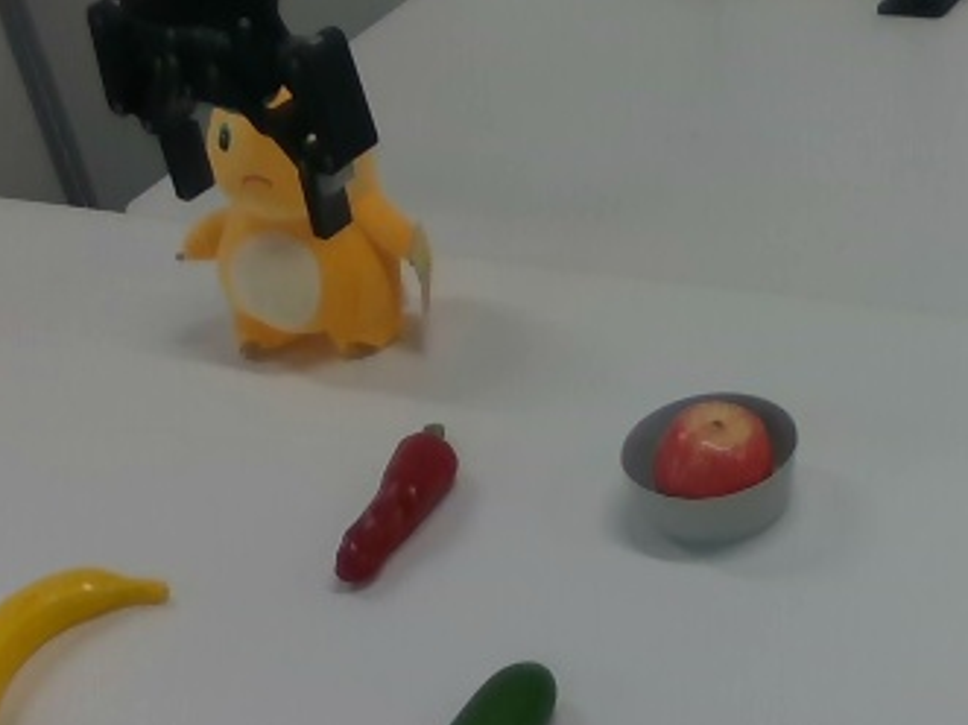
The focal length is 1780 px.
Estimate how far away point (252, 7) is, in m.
0.793
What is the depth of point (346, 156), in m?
0.814
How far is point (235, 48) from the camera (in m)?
0.808
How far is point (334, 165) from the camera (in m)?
0.813
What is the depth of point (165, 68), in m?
0.830
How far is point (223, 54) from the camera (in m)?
0.814
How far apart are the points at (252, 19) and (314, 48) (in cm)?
3.2
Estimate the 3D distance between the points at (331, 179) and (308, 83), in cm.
5.8
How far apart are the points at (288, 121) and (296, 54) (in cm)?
4.5
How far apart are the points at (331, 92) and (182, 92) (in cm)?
10.4
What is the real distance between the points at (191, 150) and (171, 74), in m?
0.066
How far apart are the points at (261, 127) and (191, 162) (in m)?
0.090
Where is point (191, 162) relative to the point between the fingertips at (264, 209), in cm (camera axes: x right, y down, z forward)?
-3.9, -2.4, 1.0
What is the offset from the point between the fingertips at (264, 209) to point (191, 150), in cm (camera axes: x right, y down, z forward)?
-3.8, -3.0, 0.8
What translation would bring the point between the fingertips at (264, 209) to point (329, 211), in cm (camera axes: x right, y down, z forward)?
3.9, 0.5, -3.8
